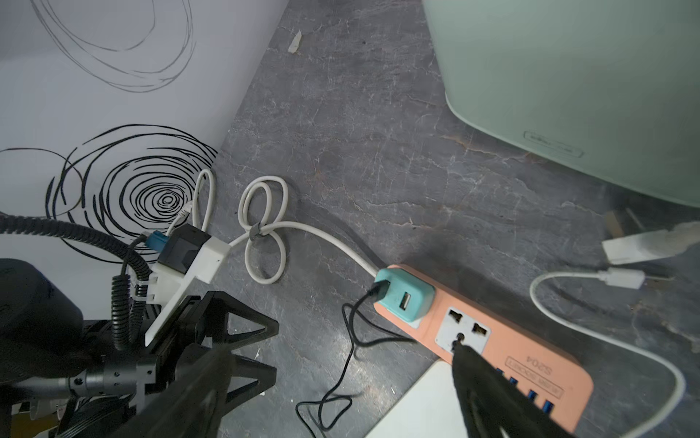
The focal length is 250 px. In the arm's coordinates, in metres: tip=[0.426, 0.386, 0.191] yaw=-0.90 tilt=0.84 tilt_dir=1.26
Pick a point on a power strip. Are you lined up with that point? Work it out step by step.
Power strip: pixel (543, 370)
Where the gripper would land, going straight down: (421, 317)
Offset right in the picture ≈ 0.073 m
Offset up in the picture ≈ -0.031 m
Picture right, in the arm's axes = (cos(yaw), sin(yaw)) = (cos(-0.90), sin(-0.90)) = (0.622, -0.783)
Picture up, in the arm's axes = (-sin(yaw), cos(yaw)) = (0.783, 0.622)
Move = offset right × picture right + offset up × picture up = 0.073 × (0.622, -0.783) + (-0.031) × (0.783, 0.622) = (0.021, -0.076) m
Goal = tip + move = (0.426, 0.386) + (0.021, -0.076) = (0.447, 0.310) m
Length of the move = √(0.021² + (-0.076)²) = 0.079 m
Lined up (within 0.02 m)? 0.079 ≥ 0.02, so no
